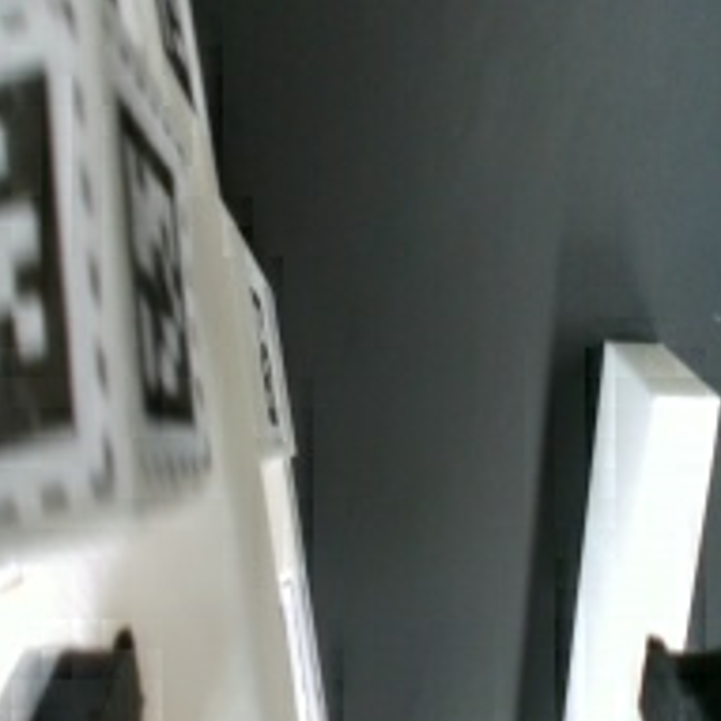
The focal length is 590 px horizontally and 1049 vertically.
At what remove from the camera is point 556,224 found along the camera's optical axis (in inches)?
7.57

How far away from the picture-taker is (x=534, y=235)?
0.630ft

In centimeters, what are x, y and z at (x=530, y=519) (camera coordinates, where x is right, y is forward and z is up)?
(5.9, 21.0, -3.1)

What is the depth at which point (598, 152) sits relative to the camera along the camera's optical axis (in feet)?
0.622

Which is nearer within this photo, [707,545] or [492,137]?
[492,137]

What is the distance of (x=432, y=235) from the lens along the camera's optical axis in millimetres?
189

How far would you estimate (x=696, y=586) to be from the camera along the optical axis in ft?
0.728

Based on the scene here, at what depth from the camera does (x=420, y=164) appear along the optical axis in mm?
184

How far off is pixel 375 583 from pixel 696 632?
122mm

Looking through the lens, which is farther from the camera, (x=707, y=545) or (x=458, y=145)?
(x=707, y=545)

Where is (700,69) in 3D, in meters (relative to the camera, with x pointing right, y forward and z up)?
(0.106, 0.189, 0.051)

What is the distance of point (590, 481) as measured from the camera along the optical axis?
0.687 ft

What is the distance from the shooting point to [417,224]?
0.614 feet

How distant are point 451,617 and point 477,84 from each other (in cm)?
10.4

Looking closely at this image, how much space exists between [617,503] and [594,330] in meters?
0.033

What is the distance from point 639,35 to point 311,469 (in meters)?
0.128

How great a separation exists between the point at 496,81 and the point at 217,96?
0.084m

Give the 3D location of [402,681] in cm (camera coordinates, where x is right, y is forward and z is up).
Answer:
(1.5, 21.6, -6.5)

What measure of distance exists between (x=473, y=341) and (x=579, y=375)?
0.037 m

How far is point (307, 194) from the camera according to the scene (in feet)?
0.597

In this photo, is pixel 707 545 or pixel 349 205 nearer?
pixel 349 205
